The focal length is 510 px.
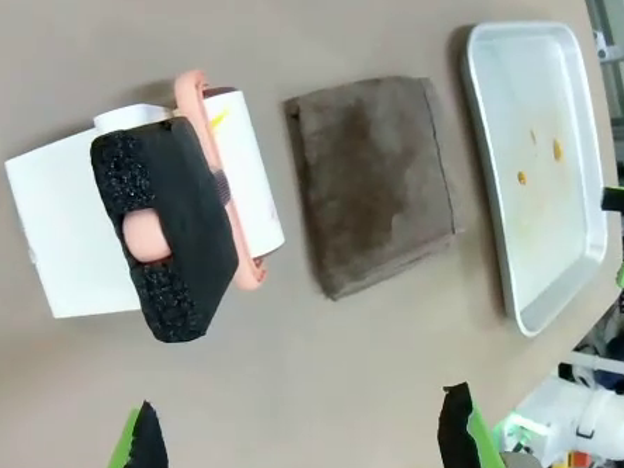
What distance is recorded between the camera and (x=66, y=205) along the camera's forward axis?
260 mm

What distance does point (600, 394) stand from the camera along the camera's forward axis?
752 millimetres

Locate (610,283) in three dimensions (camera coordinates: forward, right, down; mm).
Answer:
(780, 520, 81)

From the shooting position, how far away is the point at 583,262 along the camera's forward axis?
0.687 meters

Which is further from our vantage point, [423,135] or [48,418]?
[423,135]

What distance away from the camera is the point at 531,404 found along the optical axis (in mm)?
806

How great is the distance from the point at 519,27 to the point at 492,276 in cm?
29.4

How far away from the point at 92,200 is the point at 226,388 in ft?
0.599

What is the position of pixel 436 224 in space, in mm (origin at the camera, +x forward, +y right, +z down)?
(465, 116, -9)

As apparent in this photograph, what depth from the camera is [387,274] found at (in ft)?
1.471

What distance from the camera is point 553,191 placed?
63.1 cm

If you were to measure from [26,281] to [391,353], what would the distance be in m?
0.322

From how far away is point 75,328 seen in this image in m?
0.299

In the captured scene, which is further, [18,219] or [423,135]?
[423,135]

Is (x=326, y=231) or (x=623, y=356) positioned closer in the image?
(x=326, y=231)

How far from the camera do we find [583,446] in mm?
727
